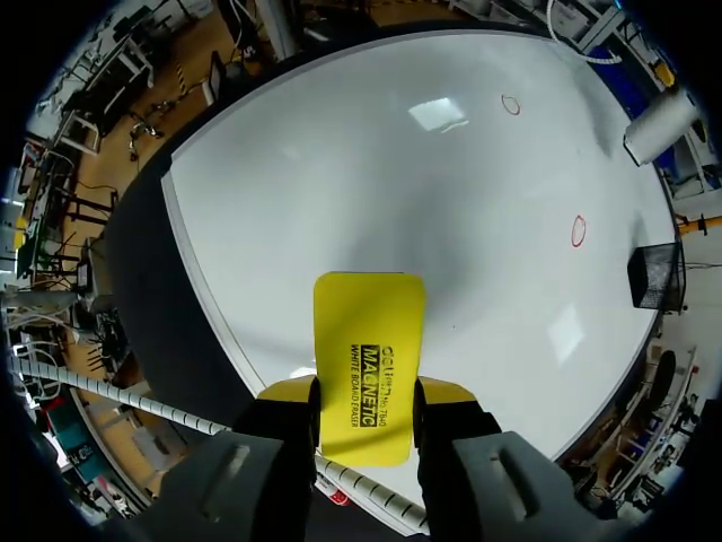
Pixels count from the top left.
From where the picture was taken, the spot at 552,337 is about 17.6 cm away.
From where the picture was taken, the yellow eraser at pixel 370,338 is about 9.5 cm away.
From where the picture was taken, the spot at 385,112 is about 18.0 cm away.
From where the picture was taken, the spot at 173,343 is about 17.6 cm away.
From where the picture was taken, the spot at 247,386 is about 17.5 cm away.
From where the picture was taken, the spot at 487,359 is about 17.5 cm away.
